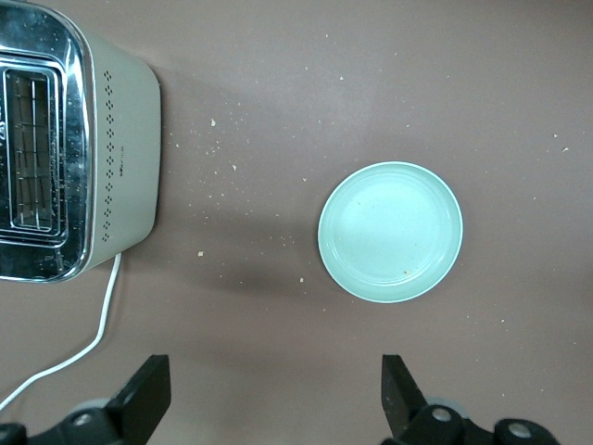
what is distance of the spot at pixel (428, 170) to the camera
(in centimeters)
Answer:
49.9
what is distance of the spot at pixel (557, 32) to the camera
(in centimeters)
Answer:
46.3
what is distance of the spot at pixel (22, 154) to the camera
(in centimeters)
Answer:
33.3
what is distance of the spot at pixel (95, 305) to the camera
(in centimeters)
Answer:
53.8
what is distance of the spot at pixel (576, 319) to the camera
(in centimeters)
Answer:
54.4
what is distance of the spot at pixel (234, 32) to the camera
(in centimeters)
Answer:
46.4
